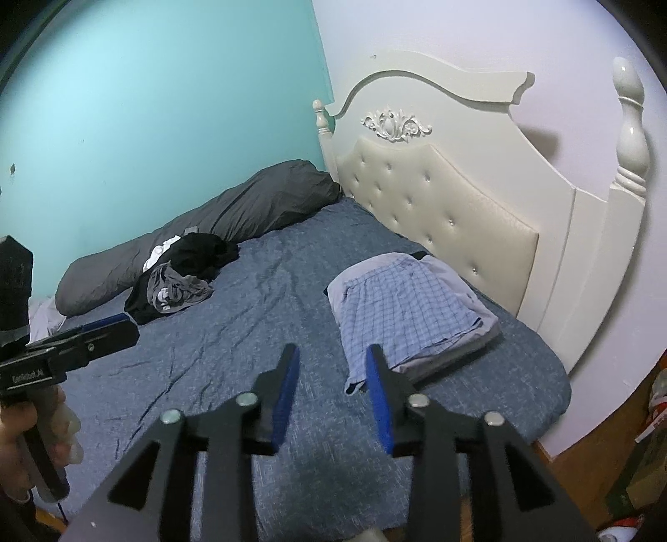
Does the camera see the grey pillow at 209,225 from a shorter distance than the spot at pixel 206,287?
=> no
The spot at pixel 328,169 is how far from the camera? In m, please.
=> 1.371
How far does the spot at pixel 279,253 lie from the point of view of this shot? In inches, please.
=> 39.5
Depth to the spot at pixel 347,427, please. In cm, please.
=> 40.7
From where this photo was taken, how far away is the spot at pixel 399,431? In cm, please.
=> 7.1
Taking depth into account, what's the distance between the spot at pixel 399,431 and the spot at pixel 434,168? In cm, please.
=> 65.9
